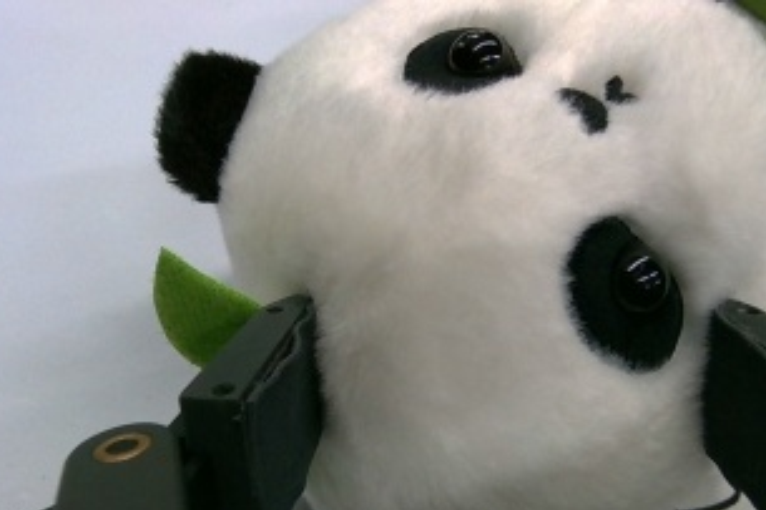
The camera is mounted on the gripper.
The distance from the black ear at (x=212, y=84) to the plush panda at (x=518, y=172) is 5.8 cm.
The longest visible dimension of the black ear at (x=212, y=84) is 2.4 cm.
